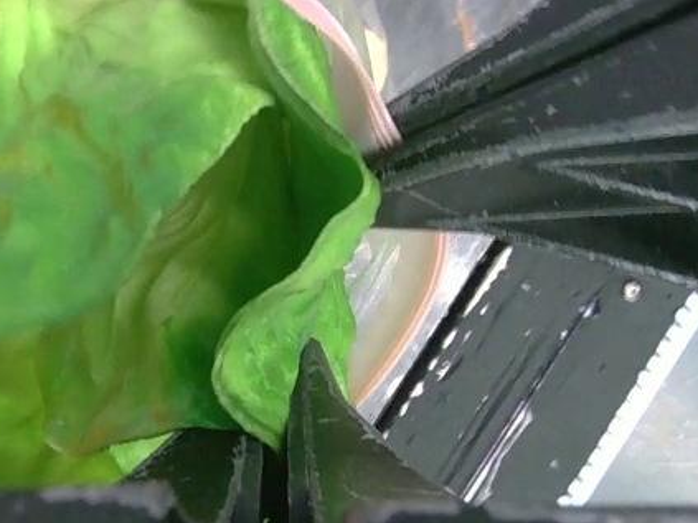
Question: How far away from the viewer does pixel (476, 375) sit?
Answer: 408 millimeters.

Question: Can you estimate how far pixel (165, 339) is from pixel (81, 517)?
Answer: 81 millimeters.

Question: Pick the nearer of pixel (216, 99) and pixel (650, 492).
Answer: Pixel (216, 99).

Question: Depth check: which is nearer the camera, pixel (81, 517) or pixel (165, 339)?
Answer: Pixel (81, 517).

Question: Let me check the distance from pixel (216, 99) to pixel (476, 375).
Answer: 325 millimeters.

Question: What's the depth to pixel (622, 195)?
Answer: 124 millimeters.

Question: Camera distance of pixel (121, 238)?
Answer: 106 millimeters.

